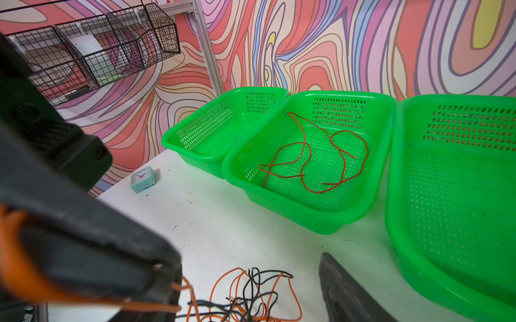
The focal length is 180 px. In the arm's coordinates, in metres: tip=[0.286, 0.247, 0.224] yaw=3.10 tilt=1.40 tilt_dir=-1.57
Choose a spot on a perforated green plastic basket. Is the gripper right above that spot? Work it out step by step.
Perforated green plastic basket: pixel (450, 219)
Going straight down, the gripper lands: below the image
Offset right in the image ≈ 0.279 m
Offset up in the image ≈ 0.123 m
Image right, in the arm's axes = (cos(yaw), sin(yaw)) = (cos(3.10), sin(3.10)) = (-0.999, 0.042)
Image up, in the arm's axes = (-sin(yaw), cos(yaw)) = (-0.042, -0.999)
Move = offset right × image right + offset up × image up = 0.279 × (-0.999, 0.042) + 0.123 × (-0.042, -0.999) = (-0.284, -0.111) m
New position = tip + move = (0.286, 0.247) + (-0.284, -0.111) = (0.002, 0.136) m
Length of the move = √((-0.284)² + (-0.111)²) = 0.305 m
Lined up (within 0.02 m)? 0.305 ≥ 0.02, so no
